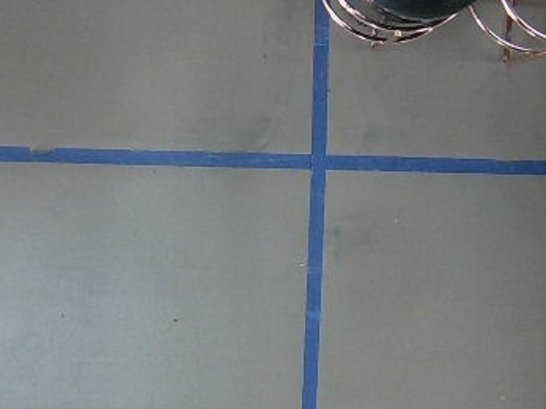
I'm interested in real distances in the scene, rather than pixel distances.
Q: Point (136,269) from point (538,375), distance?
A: 28.3 cm
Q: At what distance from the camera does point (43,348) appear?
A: 50.1 cm
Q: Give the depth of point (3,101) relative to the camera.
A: 48.1 cm
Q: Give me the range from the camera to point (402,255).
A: 48.7 cm
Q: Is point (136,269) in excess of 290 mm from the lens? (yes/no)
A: yes
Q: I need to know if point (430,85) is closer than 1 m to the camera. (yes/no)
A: yes
